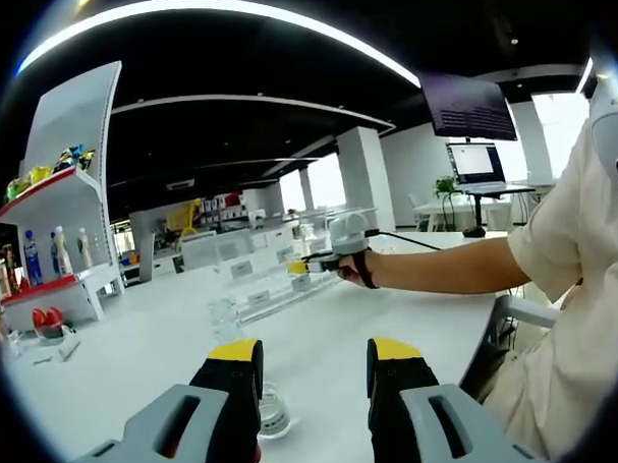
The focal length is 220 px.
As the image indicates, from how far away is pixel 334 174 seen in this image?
5.479m

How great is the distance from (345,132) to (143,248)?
4.602 metres

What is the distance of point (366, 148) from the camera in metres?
4.326

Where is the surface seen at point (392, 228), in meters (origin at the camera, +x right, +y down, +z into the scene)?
(1.887, -0.074, 4.618)

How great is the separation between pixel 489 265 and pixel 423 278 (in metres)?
0.121

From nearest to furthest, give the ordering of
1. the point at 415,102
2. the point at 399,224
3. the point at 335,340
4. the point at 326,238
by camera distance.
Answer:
the point at 335,340 < the point at 326,238 < the point at 415,102 < the point at 399,224

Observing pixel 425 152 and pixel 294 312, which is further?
pixel 425 152

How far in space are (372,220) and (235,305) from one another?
431.8 centimetres

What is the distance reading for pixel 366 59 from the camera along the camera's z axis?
7.359ft

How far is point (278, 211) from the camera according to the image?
5.634m

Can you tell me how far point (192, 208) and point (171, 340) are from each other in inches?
97.86

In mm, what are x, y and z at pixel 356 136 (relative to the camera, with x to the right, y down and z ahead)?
(1044, -2088, 4337)

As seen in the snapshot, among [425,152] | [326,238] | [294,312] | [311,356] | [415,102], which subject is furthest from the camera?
[425,152]

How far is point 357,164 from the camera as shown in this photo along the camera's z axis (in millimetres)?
4500

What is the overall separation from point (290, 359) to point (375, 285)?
21.7cm

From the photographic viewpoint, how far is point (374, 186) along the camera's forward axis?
14.368 feet

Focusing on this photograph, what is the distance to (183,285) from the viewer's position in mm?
752

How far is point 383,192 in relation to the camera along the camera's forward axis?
4523 millimetres

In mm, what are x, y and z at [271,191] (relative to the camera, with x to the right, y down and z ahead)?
(-1000, -1054, 5592)

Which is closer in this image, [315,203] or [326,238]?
[326,238]

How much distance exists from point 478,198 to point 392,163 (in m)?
4.825

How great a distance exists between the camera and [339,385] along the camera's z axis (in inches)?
7.75

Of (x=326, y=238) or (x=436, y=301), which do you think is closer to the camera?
(x=436, y=301)
